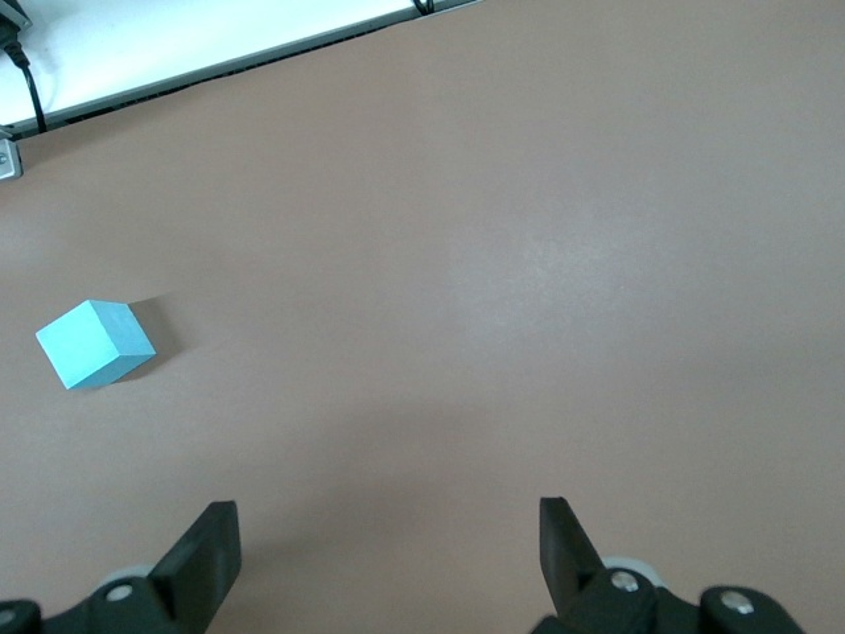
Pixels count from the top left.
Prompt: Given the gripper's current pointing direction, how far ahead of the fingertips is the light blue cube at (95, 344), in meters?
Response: 0.289 m from the fingertips.

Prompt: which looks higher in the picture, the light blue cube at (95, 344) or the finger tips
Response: The light blue cube at (95, 344) is higher in the picture.

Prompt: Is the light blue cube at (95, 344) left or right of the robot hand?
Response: Left, judging by the image.

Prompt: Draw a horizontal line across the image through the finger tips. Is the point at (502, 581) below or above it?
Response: The point at (502, 581) appears below the finger tips in the image.

